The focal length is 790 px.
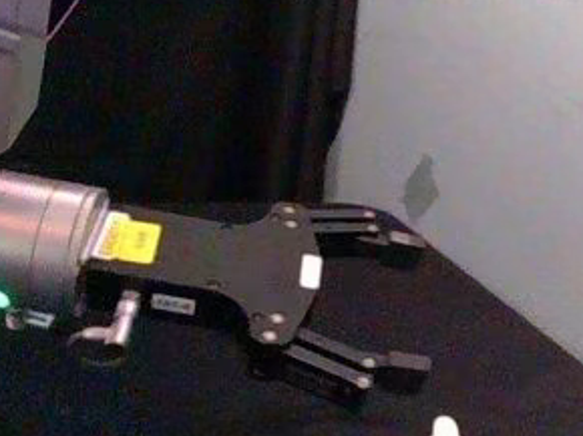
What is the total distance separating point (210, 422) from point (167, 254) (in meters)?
0.171

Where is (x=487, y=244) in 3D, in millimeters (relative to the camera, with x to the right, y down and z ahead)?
(178, 24, 704)

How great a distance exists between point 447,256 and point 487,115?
147mm

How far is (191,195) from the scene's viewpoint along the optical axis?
1020 millimetres

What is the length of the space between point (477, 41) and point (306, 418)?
1.301ft

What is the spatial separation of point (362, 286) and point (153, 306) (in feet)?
1.168

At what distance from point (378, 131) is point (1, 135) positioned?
631 mm

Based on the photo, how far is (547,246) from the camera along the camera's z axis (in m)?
0.623

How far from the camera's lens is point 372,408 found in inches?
19.75

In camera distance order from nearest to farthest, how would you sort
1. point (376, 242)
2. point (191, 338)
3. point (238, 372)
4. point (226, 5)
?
point (376, 242), point (238, 372), point (191, 338), point (226, 5)

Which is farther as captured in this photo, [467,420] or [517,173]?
[517,173]

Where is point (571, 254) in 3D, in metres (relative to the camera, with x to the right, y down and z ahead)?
(0.219, 0.028, 0.596)

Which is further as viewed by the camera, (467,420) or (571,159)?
(571,159)

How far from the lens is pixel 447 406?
50.5 centimetres

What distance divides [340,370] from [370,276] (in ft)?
1.277

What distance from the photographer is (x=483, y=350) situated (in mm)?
582

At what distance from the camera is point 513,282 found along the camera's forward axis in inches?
26.27

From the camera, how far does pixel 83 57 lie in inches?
36.53

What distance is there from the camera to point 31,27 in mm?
269

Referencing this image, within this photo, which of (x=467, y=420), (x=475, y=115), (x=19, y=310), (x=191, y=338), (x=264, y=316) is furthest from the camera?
(x=475, y=115)

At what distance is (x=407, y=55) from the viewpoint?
83.4cm

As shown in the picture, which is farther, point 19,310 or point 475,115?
point 475,115

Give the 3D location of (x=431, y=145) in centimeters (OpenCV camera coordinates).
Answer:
(14.2, -7.3, 79.4)
